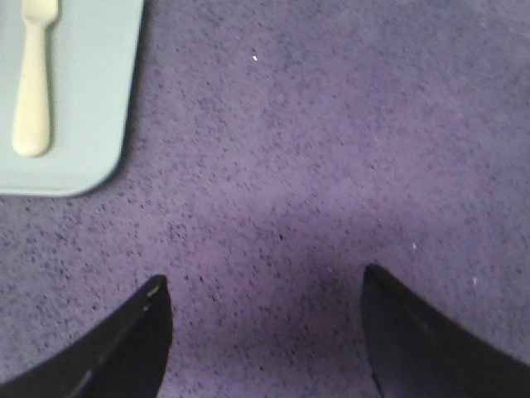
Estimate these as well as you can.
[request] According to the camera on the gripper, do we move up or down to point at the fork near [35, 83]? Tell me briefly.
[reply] Go up.
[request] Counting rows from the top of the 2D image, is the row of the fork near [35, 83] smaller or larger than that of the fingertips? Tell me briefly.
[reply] The row number is smaller for the fork near [35, 83].
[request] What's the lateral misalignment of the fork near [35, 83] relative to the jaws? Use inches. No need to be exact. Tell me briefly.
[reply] Around 6 inches left.
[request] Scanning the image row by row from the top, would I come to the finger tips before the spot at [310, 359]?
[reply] Yes.
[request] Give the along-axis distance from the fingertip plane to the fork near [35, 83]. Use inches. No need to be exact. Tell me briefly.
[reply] Something like 8 inches.
